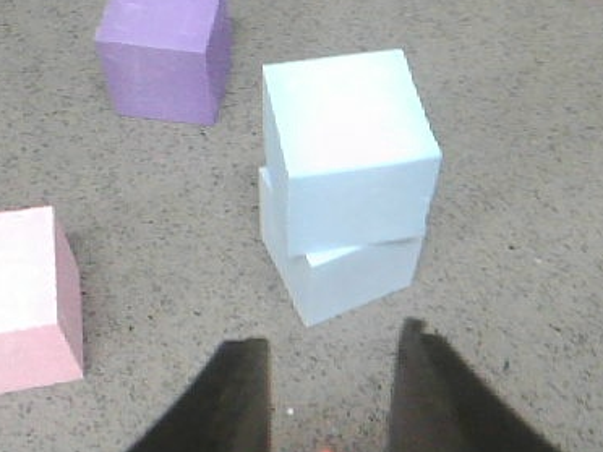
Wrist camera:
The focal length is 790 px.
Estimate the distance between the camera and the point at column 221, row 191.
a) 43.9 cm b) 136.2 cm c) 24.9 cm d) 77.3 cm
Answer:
a
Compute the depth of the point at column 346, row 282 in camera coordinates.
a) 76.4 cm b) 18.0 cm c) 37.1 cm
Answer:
c
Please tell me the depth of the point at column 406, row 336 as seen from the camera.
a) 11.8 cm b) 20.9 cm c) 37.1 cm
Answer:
a
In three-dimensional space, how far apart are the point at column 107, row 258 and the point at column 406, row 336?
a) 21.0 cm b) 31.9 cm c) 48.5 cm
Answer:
b
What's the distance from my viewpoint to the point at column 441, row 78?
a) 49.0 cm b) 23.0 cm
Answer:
a
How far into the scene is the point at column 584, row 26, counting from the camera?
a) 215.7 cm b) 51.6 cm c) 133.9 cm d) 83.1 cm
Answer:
b
